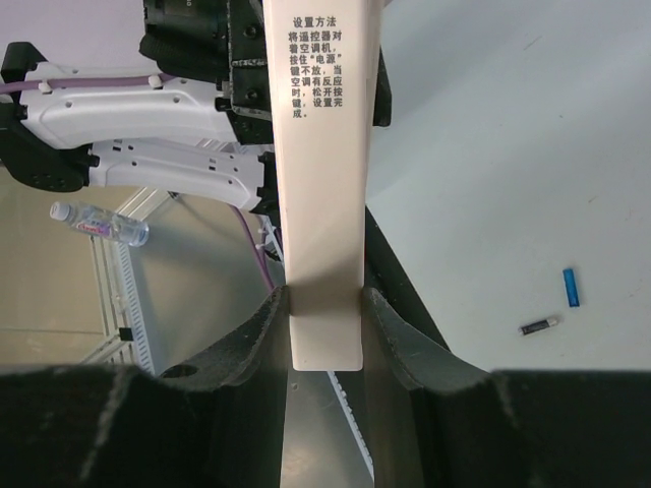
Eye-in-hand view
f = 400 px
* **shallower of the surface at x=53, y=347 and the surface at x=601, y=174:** The surface at x=601, y=174
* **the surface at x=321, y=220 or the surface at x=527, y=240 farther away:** The surface at x=527, y=240
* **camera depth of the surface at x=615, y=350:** 419 mm
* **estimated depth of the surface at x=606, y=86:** 482 mm
